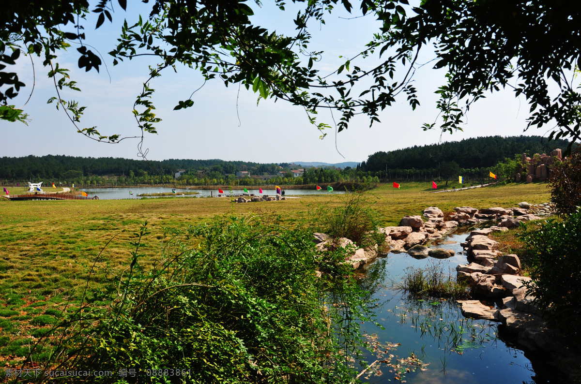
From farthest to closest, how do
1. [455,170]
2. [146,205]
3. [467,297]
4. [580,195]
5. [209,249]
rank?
[455,170]
[146,205]
[580,195]
[467,297]
[209,249]

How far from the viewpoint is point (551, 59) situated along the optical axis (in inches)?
93.6

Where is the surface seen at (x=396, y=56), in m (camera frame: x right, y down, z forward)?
(0.96, -1.23, 2.92)

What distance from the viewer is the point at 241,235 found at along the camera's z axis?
4.03m

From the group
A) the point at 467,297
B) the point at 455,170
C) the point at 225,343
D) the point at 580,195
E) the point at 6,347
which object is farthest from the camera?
the point at 455,170

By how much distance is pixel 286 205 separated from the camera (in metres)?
26.2

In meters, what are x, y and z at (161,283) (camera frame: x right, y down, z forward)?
(-1.18, 0.84, 2.94)

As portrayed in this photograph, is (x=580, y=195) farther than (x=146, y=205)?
No

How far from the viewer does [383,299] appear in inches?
291

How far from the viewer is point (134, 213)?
22188 mm

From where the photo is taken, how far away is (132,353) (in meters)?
2.40

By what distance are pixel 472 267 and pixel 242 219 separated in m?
6.86

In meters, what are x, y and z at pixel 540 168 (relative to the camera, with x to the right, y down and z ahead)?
(34.07, -3.21, 43.91)

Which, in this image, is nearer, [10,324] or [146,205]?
[10,324]

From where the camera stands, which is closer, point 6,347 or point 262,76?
point 262,76

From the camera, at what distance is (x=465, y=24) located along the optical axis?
2.68 meters

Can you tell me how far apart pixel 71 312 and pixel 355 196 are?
9.56 m

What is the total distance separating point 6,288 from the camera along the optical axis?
7.14 meters

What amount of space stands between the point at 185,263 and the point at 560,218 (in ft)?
38.7

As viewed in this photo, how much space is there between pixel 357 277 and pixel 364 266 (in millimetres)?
1157

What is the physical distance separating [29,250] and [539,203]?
2665 cm

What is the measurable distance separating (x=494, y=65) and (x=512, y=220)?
43.4 feet

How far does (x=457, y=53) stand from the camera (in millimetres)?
2783
